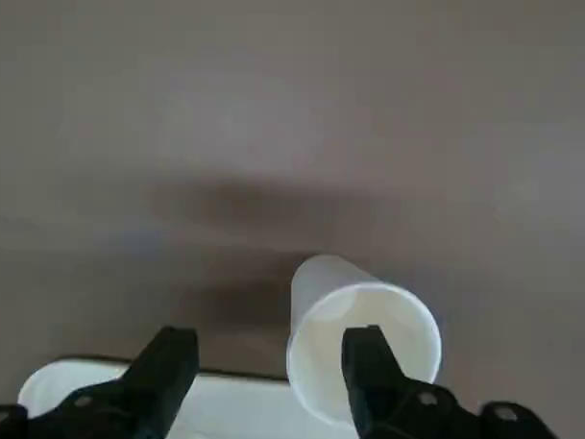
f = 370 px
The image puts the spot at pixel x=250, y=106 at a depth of 258 mm.
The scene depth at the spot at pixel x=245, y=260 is 273 mm.
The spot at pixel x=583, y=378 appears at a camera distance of 320 mm.
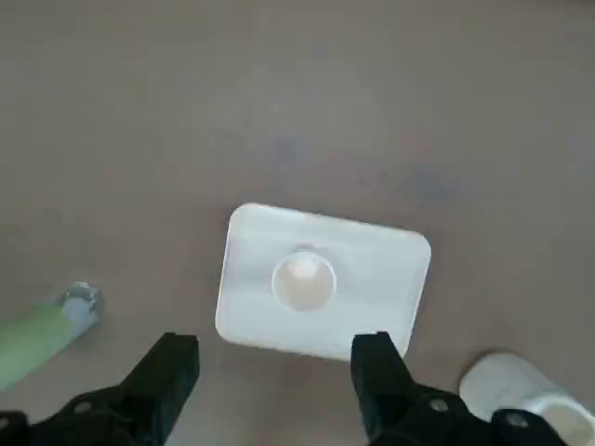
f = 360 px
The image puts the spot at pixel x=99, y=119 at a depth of 504 mm.
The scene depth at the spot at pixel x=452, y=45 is 491 mm.
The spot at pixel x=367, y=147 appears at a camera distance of 515 mm.
